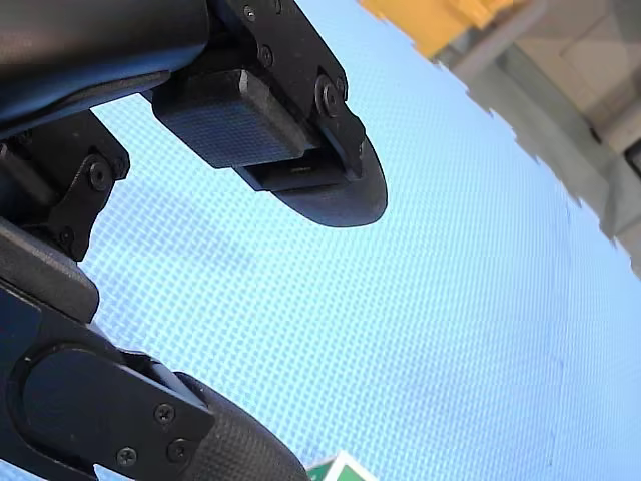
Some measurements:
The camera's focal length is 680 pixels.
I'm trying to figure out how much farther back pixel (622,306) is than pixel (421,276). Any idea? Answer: 14.1 cm more distance.
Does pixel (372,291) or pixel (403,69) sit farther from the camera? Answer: Pixel (403,69) is farther.
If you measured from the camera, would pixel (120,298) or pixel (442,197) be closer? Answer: That would be pixel (120,298).
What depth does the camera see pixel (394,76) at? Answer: Its depth is about 45.3 cm.
